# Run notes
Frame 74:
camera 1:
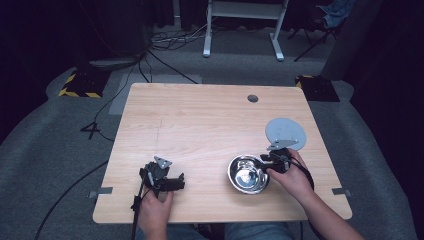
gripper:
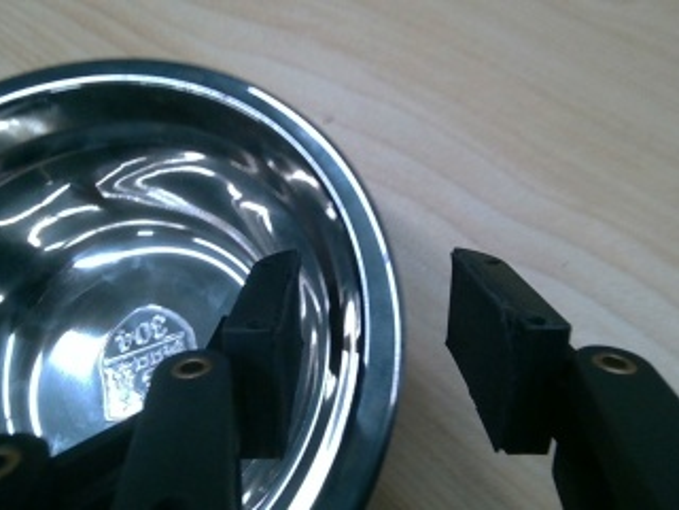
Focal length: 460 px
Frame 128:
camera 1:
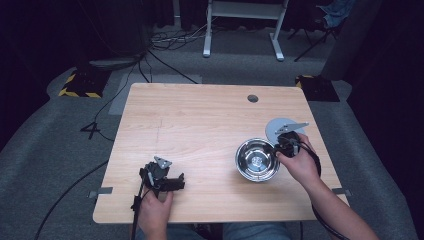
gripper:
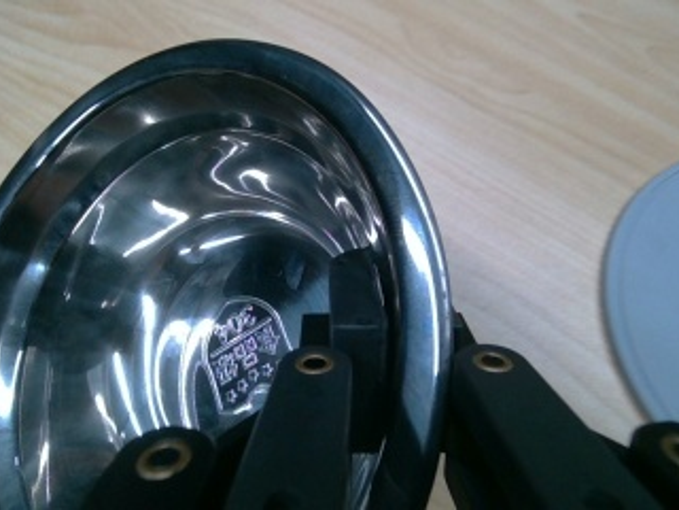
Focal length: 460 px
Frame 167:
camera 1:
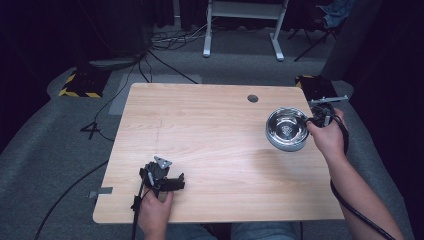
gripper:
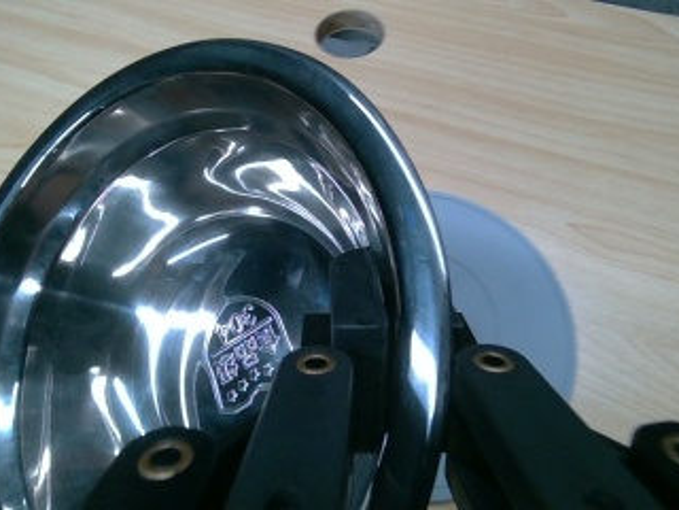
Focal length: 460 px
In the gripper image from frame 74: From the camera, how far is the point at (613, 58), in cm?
17 cm
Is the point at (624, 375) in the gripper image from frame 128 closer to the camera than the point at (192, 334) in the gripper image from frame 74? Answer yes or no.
no
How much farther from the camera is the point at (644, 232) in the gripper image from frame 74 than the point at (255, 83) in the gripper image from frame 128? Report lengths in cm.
3 cm
